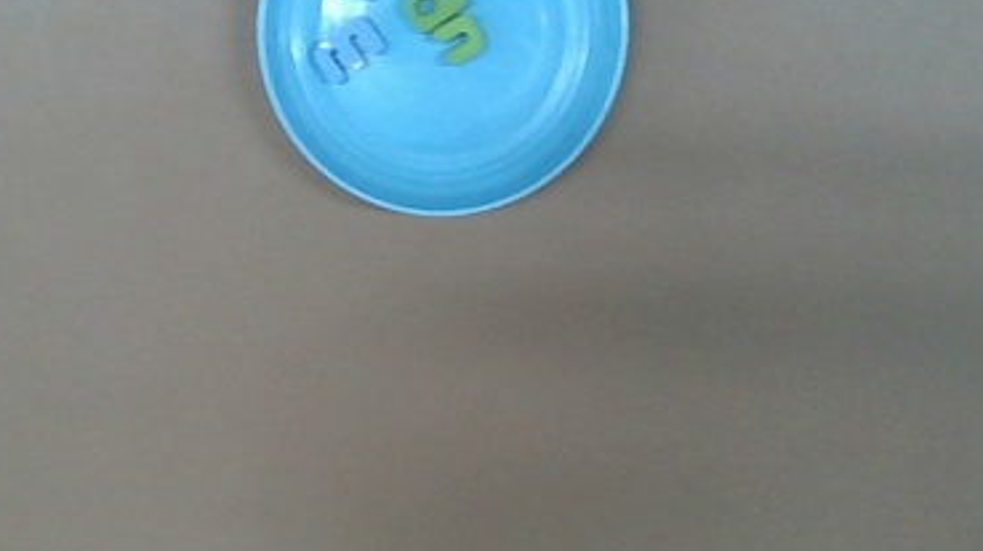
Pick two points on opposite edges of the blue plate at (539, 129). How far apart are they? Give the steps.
Real size ≈ 20.3 cm
Opposite edges: (257, 30), (630, 30)
Apparent size = 630 - 257 = 373 px
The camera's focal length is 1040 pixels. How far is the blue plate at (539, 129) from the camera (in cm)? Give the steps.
Depth = focal length × real size / apparent size = 1040 × 20.3 / 373 = 56.6 cm
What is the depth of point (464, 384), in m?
0.623
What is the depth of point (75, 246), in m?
0.610
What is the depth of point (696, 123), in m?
0.592
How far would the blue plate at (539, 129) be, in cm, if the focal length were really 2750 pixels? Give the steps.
Depth = focal length × real size / apparent size = 2750 × 20.3 / 373 = 149.7 cm
